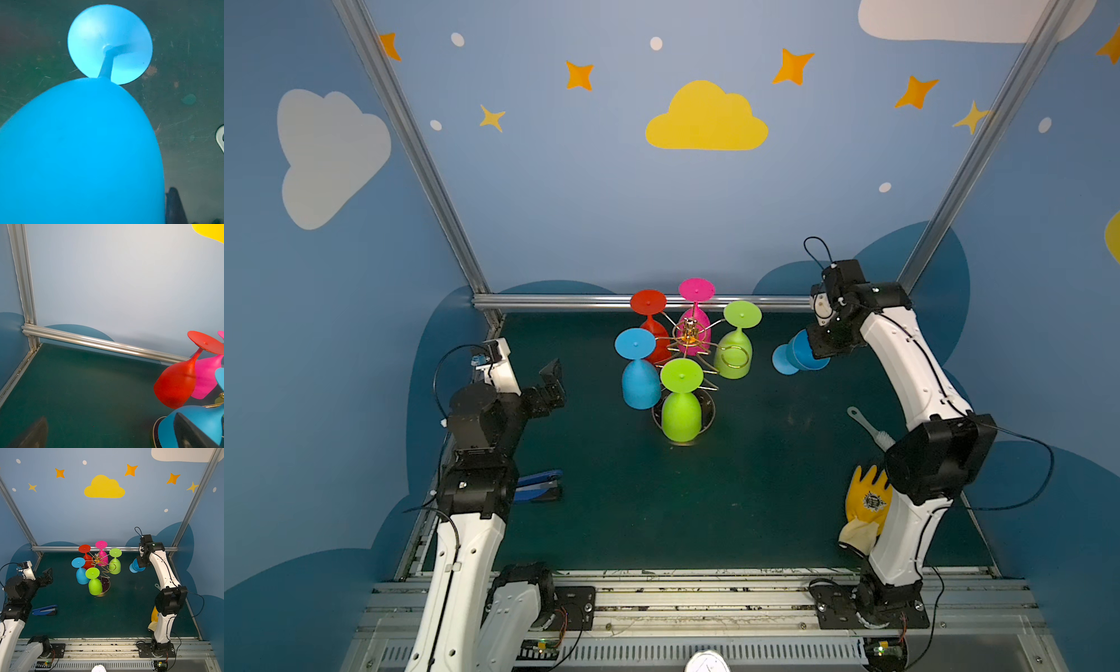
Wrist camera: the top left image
- Guess how far point (148, 192) is from the lens. Answer in cm.
- 7.0 cm
- I'd like the distance from the camera to point (154, 85). Answer in cm.
- 29.5 cm
- Where along the depth axis is point (183, 36), counting from the camera in cm?
- 27.8 cm
